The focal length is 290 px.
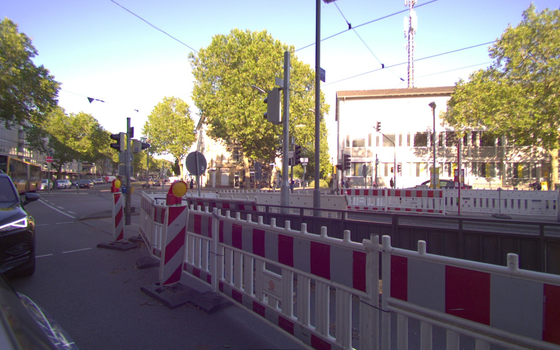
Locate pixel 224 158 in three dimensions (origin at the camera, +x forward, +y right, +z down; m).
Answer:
(53.82, -9.55, -2.76)

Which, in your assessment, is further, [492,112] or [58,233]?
[492,112]

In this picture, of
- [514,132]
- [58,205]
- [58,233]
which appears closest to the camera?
[58,233]

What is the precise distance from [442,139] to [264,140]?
22.6 meters

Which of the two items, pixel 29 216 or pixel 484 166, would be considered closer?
pixel 29 216

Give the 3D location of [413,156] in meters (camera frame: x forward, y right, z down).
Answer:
(36.63, 17.38, -2.20)

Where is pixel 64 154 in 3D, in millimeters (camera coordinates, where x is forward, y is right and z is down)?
(61181, -44426, -4054)

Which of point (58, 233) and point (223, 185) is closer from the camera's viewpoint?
point (58, 233)

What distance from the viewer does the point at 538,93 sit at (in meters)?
28.0

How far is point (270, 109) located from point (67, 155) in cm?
7950

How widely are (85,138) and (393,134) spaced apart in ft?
214

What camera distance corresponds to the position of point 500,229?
9.08 meters

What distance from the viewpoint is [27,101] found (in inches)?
1334

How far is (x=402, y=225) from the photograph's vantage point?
9.88 m

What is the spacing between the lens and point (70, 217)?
37.8 ft

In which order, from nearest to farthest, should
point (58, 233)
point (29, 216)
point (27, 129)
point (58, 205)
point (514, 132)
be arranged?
1. point (29, 216)
2. point (58, 233)
3. point (58, 205)
4. point (514, 132)
5. point (27, 129)

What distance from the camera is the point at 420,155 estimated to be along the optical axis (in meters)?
36.5

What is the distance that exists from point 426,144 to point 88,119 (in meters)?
72.7

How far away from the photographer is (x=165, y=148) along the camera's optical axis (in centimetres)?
6210

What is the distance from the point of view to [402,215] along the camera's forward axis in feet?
11.9

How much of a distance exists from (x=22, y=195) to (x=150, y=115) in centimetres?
6854

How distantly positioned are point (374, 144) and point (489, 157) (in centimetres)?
1341

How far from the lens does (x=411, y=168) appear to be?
36736 mm
